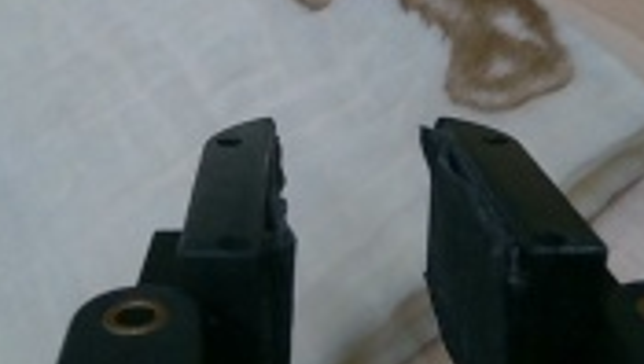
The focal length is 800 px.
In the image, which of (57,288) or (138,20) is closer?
(57,288)

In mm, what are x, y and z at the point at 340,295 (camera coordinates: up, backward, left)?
(-20, -147, -3)

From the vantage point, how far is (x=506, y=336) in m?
0.073

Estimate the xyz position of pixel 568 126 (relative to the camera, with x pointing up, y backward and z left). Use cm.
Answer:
(1.1, -15.9, -4.8)

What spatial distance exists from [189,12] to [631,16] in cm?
9.5

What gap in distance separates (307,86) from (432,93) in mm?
26

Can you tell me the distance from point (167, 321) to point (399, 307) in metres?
0.083

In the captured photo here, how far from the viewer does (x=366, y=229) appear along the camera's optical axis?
0.153m

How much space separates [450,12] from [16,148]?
97mm

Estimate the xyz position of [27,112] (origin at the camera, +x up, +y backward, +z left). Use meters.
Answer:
(0.015, -0.168, 0.063)

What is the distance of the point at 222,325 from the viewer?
0.240ft

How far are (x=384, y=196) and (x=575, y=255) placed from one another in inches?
3.35

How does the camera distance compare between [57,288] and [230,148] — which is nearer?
[230,148]

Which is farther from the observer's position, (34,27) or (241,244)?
(34,27)

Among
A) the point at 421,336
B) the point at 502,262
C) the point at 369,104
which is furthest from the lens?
the point at 369,104

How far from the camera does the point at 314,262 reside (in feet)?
0.493

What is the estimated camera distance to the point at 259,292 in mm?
73

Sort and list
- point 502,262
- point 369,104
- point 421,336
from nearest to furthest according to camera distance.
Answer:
point 502,262 < point 421,336 < point 369,104

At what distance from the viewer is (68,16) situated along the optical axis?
178 mm

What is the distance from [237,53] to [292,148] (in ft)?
0.088

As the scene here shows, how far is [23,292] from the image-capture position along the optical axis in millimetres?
152

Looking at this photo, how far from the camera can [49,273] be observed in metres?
0.153

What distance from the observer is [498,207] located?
0.257 feet
